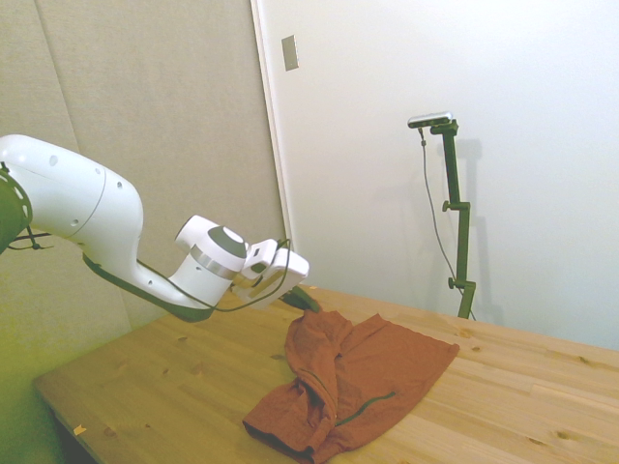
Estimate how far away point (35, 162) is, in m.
0.432
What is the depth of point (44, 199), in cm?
44.1
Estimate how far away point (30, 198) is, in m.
0.430
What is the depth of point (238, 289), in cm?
85.7
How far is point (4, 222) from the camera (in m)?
0.370
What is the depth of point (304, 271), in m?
0.768
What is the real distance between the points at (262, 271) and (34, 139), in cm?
43.2
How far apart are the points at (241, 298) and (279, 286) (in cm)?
11.1
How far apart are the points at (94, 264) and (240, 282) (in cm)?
30.0
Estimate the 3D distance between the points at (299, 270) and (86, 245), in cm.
38.0
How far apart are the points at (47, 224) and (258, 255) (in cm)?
37.5
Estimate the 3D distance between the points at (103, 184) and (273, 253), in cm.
34.7
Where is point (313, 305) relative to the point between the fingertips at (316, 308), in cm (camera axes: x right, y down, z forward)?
-0.7, -0.9, -1.5
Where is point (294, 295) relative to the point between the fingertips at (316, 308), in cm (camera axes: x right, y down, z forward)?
-4.9, -3.7, -3.9
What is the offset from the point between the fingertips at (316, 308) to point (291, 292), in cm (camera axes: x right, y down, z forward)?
-5.5, -4.5, -4.4
